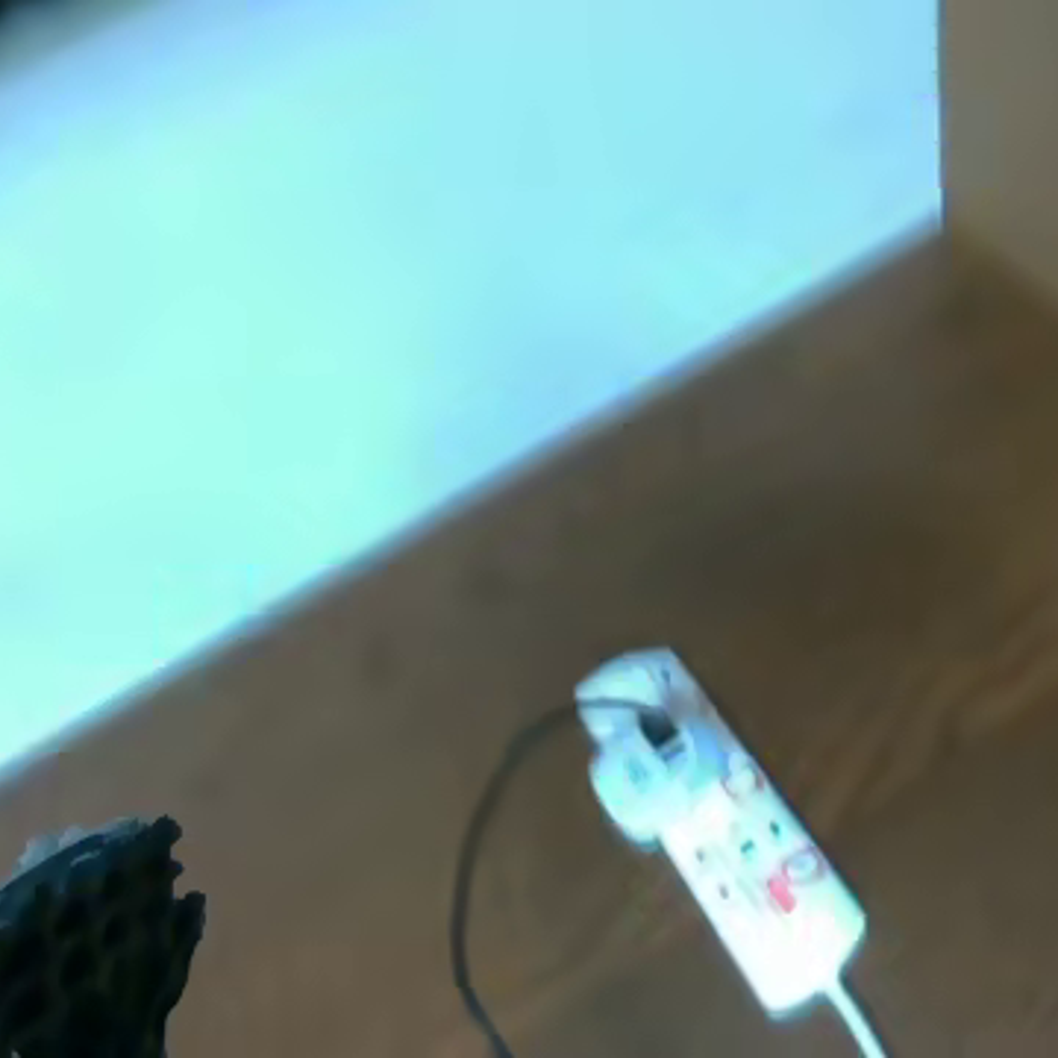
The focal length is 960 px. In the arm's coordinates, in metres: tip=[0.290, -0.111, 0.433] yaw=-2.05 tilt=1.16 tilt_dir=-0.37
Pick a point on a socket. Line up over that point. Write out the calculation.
Socket: pixel (742, 856)
Where the gripper would land: below the picture
Gap right in the picture ≈ -0.030 m
Gap up in the picture ≈ 0.159 m
Picture right, in the arm's axes = (cos(yaw), sin(yaw)) = (cos(-2.05), sin(-2.05)) = (-0.461, -0.887)
Picture up, in the arm's axes = (-sin(yaw), cos(yaw)) = (0.887, -0.461)
Move = gap right × picture right + gap up × picture up = -0.030 × (-0.461, -0.887) + 0.159 × (0.887, -0.461) = (0.155, -0.047) m
Goal = tip + move = (0.290, -0.111) + (0.155, -0.047) = (0.445, -0.158) m
Distance to move = √(0.155² + (-0.047)²) = 0.162 m
Lined up before moving (within 0.02 m)? 0.162 ≥ 0.02, so no
